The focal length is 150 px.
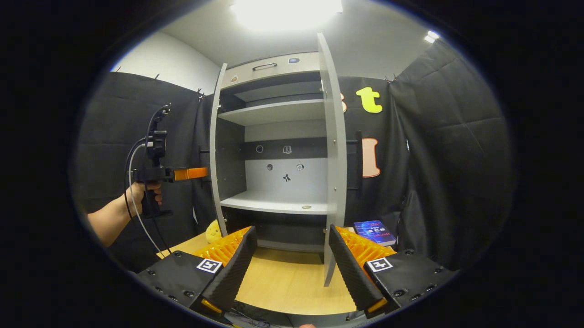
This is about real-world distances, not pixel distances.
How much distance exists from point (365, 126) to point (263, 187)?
0.927 m

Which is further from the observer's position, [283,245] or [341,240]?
[283,245]

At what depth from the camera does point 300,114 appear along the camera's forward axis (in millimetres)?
690

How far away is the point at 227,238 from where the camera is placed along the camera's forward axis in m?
0.111

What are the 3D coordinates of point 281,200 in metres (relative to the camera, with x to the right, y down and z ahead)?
(-0.058, 0.187, 0.719)

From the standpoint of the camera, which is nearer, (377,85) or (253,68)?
(253,68)

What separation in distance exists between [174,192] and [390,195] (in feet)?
5.606

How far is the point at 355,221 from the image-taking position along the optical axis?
1.069 m

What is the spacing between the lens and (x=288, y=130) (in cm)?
85.7

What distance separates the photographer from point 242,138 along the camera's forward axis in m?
0.894

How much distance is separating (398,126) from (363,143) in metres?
0.357

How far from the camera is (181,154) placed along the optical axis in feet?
3.095

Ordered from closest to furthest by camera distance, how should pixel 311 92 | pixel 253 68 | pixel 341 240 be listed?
1. pixel 341 240
2. pixel 253 68
3. pixel 311 92

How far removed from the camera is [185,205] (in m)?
0.889

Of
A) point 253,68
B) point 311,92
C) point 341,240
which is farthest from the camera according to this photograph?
point 311,92

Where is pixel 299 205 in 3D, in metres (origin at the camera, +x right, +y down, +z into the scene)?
(0.030, 0.192, 0.630)

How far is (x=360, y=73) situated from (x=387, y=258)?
1537 mm

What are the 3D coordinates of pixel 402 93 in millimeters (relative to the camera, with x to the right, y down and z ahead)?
(877, -673, 778)

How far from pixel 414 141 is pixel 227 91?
1.254m

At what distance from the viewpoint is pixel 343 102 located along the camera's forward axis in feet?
3.438

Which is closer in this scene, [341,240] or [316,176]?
[341,240]

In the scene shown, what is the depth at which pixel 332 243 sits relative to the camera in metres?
0.126

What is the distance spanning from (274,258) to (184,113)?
1415mm
